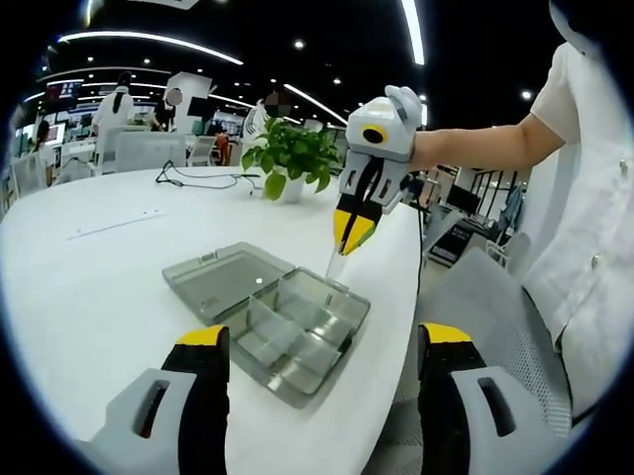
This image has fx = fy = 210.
Let me know the depth of the box @ (298, 391). [meters] About 0.165 m.
For this image, determine the depth of the spot at pixel (307, 347). [meters] Looks like 0.213 m.
Need depth of the spot at pixel (381, 269) from the camera. [meters] The spot at pixel (381, 269) sits about 0.465 m away.
Distance, the spot at pixel (289, 130) to the box @ (298, 391) (meters)? 0.726 m
How much larger is the depth of the spot at pixel (289, 130) than that of the spot at pixel (268, 265) (meters)? Roughly 0.342 m farther from the camera.
What depth would a depth sensor at the camera report for the spot at pixel (476, 236) (meters)? 2.223 m or so.
I want to know how far the spot at pixel (330, 163) is from the camera. [meters] Roughly 0.689 m from the viewpoint.
